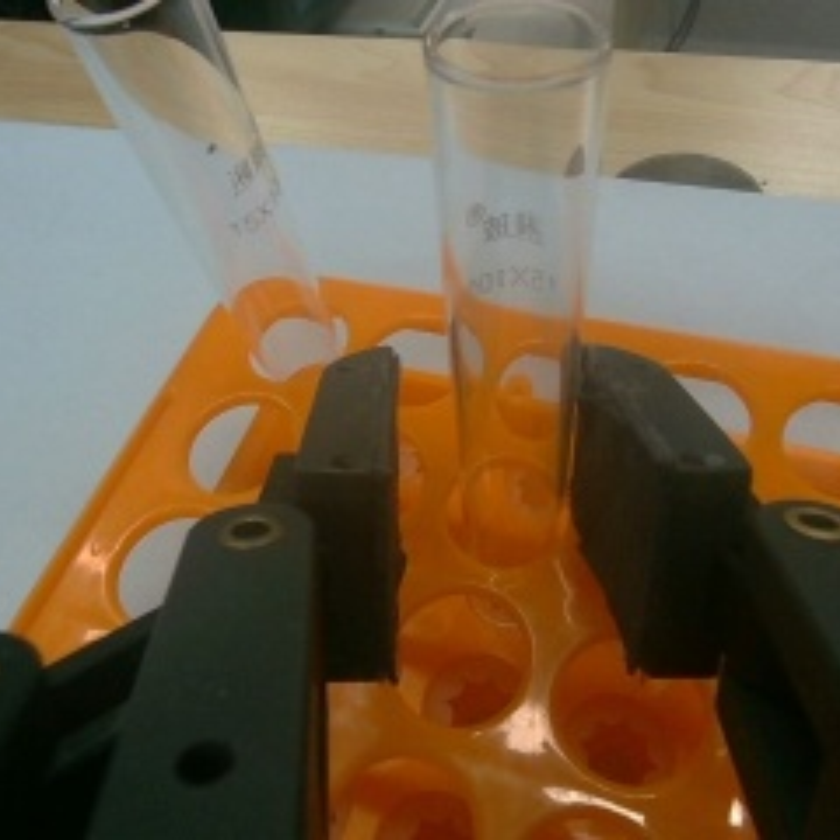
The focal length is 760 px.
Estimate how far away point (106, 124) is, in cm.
31.1
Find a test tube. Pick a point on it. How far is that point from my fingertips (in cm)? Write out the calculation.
Where the fingertips would meet: at (493, 464), depth ≈ 11.2 cm
Test tube: at (148, 43), depth ≈ 7.6 cm
Ahead = object depth - fingertip depth = 7.6 - 11.2 = -3.6 cm
Right of the fingertips ≈ -3.7 cm
Down from the fingertips ≈ -4.4 cm
Straight-line distance = sqrt(ahead^2 + right^2 + down^2) = sqrt((-3.6)^2 + (-3.7)^2 + (-4.4)^2) = 6.8 cm
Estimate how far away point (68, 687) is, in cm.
6.2
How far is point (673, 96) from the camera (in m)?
0.274
